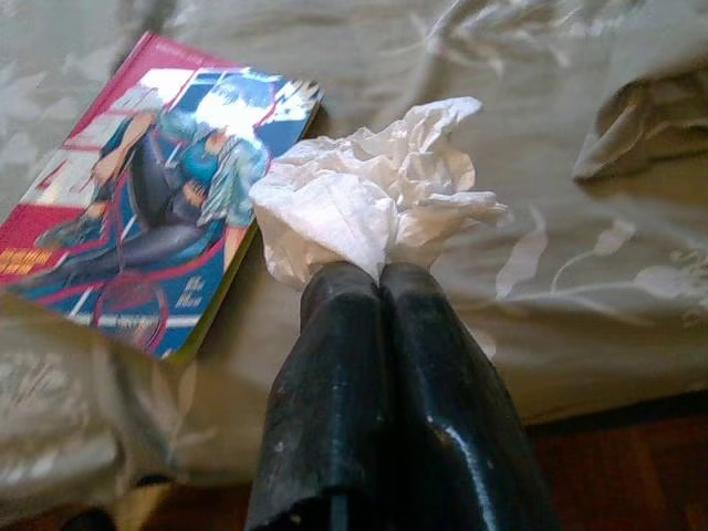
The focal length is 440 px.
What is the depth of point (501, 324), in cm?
25.7
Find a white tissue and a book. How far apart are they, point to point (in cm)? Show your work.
White tissue: at (370, 199), depth ≈ 11.5 cm
Book: at (128, 235), depth ≈ 24.2 cm
Offset across the image ≈ 13.1 cm
Depth offset = 24.2 − 11.5 = 12.7 cm
Total distance = √(offset across the image² + depth offset²) = √(13.1² + 12.7²) = 18.2 cm
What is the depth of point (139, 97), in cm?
27.0
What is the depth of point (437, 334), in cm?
6.3
